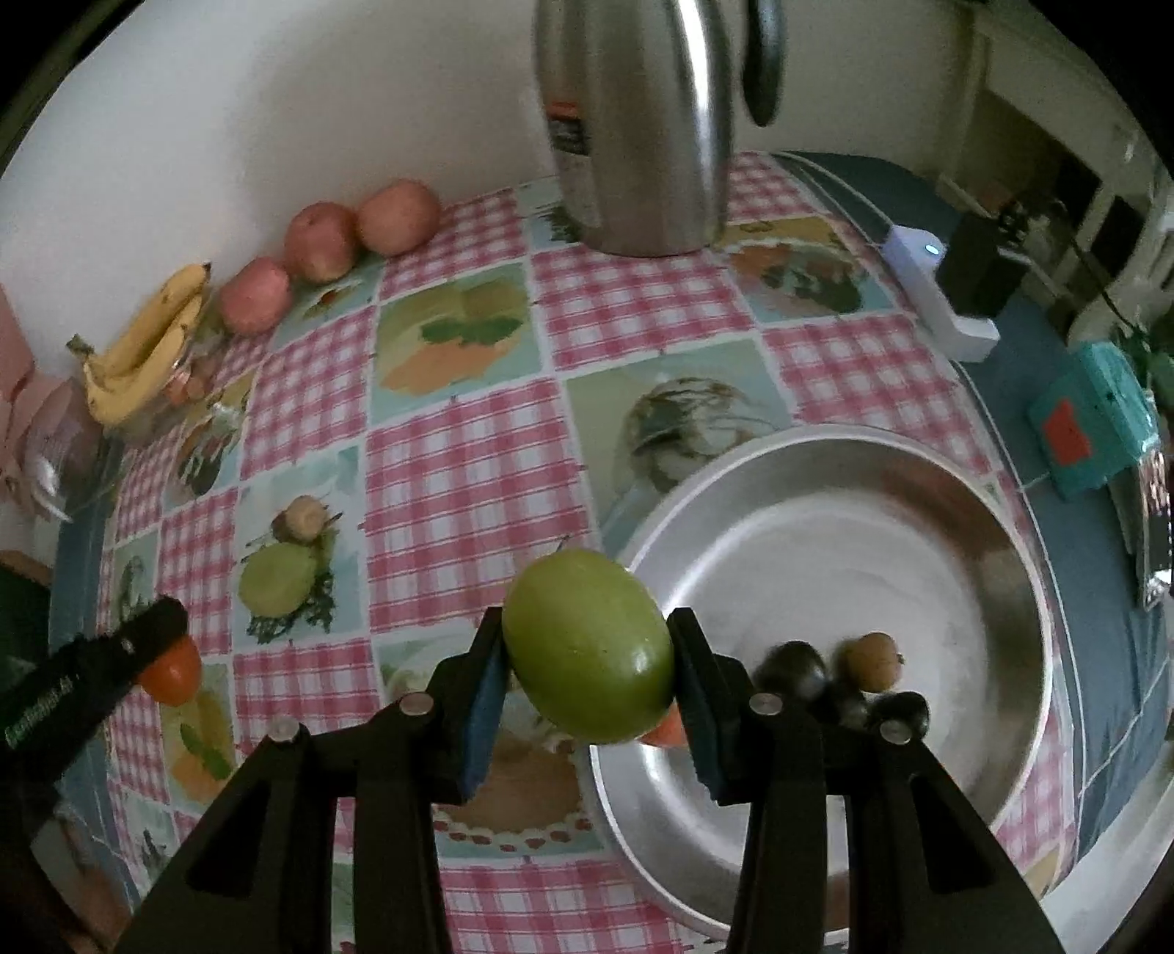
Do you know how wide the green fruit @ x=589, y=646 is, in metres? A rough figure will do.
Approximately 0.04 m
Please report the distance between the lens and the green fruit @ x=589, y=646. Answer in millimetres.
Approximately 90 mm
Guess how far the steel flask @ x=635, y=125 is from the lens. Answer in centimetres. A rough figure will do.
Approximately 19 cm
